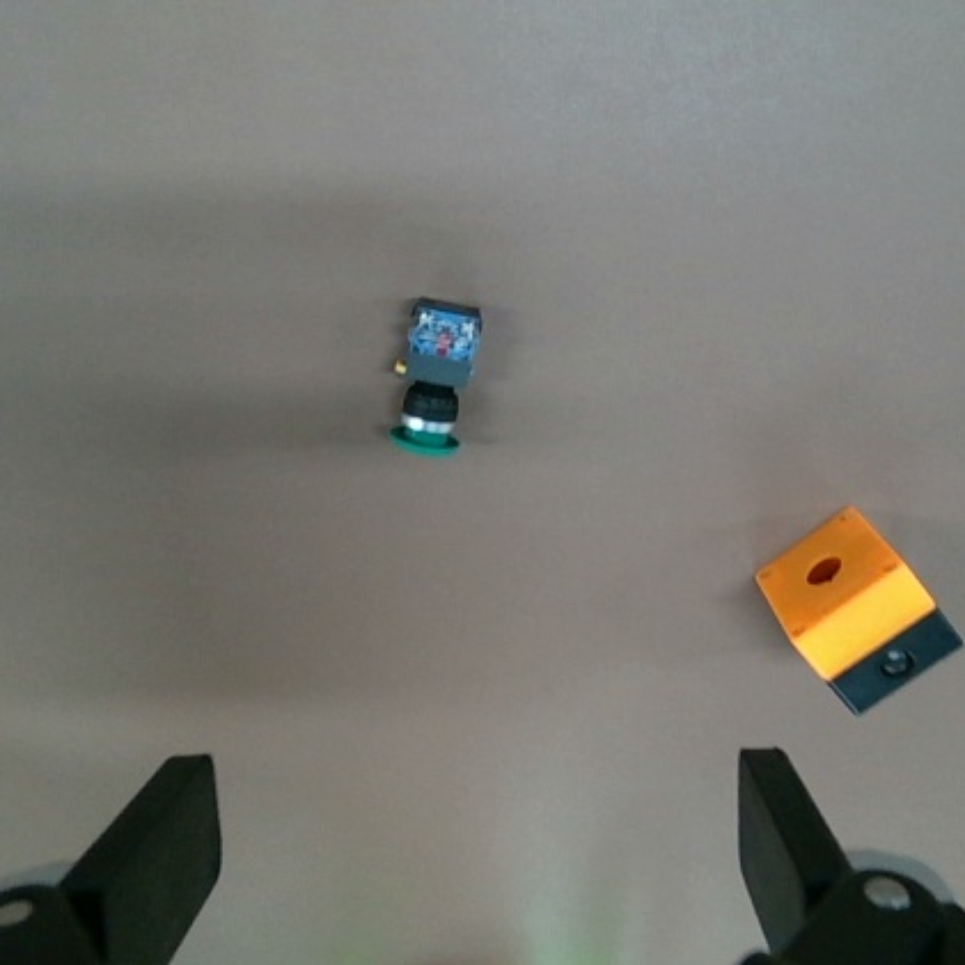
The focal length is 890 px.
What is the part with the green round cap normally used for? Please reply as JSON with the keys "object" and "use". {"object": "green push-button switch", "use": "pressed by hand to operate an electrical circuit, such as starting a machine"}
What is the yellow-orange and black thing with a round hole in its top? An empty push-button enclosure box
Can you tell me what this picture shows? Two dark gripper fingers reach in over a plain greyish surface where a green push-button switch and a yellow-orange and black box with a hole in it are lying apart.
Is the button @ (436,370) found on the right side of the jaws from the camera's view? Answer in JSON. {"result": false}
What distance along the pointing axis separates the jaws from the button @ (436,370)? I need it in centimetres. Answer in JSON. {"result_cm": 30.2}
